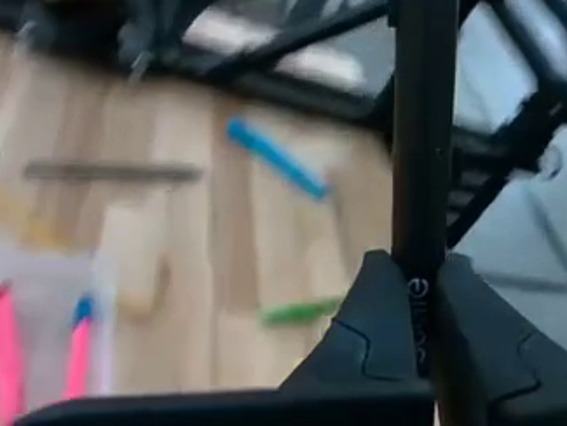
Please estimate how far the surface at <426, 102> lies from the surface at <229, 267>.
428 mm
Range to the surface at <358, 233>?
604 mm
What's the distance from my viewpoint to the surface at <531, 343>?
67 mm
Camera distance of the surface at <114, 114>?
593 mm
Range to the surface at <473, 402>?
69 mm
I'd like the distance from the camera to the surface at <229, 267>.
510 mm
